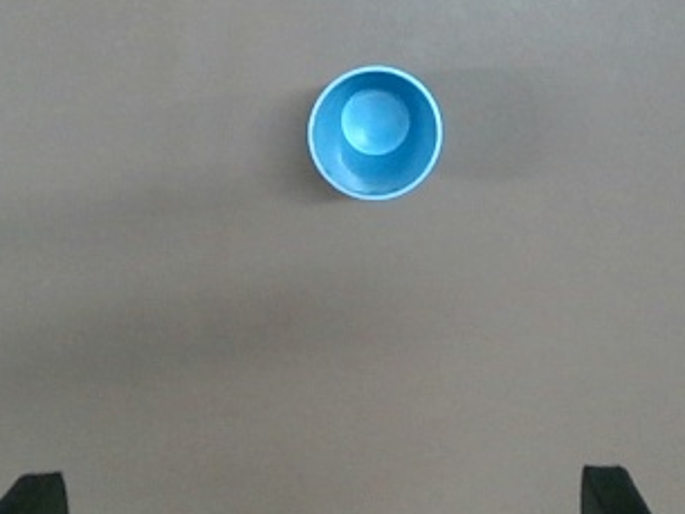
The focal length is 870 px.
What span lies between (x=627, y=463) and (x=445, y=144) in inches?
10.72

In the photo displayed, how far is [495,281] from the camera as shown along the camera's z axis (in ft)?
2.049

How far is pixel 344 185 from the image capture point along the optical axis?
1.867ft

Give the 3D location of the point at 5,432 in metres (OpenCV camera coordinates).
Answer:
(-0.249, 0.128, 0.670)

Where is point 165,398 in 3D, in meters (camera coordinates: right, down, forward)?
(-0.129, 0.102, 0.658)

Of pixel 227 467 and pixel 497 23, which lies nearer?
pixel 497 23

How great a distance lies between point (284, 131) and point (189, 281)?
12.9 centimetres

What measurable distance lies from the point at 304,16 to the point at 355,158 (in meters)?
0.104

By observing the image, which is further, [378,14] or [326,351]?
[326,351]

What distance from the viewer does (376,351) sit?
25.25 inches

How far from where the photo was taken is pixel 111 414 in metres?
0.662

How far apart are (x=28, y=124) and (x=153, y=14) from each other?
0.392ft

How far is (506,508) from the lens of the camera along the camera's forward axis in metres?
0.664

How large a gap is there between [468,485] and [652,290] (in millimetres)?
198

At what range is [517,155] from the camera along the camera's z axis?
0.604 meters

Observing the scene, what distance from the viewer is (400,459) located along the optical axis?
0.659 m

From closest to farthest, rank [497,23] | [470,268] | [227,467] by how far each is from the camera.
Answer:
1. [497,23]
2. [470,268]
3. [227,467]

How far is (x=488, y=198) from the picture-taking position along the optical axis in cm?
61.2

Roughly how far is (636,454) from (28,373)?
45.1cm

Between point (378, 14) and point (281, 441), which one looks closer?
point (378, 14)

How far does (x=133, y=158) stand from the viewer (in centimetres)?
61.8

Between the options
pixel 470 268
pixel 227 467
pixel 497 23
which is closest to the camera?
pixel 497 23

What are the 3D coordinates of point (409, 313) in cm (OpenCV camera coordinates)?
(4.9, 3.9, 63.3)
